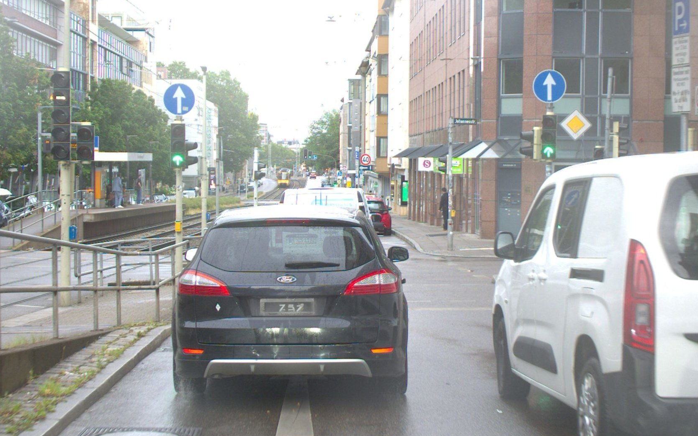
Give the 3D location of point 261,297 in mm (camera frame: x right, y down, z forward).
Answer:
(-612, 550, 10002)

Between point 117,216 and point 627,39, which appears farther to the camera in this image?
point 117,216

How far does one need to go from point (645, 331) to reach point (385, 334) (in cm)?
274

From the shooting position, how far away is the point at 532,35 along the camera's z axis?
4604 cm

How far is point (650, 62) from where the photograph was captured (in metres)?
45.4

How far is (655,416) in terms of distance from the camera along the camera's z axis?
7.39 m

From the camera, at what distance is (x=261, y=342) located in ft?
32.6

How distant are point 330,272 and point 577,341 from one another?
2.14 m

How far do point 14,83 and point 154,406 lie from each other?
65.6 metres

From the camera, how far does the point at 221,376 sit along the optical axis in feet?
32.9

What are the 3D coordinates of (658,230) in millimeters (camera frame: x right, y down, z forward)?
(1613, 67, 7508)

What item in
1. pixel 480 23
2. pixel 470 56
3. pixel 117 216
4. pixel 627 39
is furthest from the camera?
pixel 117 216

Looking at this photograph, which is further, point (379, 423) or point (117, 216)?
point (117, 216)

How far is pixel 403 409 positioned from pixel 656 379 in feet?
10.4

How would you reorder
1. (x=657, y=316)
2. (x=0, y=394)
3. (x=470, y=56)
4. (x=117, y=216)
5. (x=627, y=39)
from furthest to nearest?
(x=117, y=216) → (x=470, y=56) → (x=627, y=39) → (x=0, y=394) → (x=657, y=316)

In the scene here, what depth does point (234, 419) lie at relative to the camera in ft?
32.6

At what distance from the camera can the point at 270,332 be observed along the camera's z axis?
9.98 meters

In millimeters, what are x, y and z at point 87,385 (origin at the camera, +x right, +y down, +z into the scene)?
(-1990, 1271, 10884)

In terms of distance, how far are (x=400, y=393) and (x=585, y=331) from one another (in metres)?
2.12

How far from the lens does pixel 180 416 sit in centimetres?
1001

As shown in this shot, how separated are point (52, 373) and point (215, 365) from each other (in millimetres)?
2116

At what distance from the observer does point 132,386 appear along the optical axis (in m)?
11.5
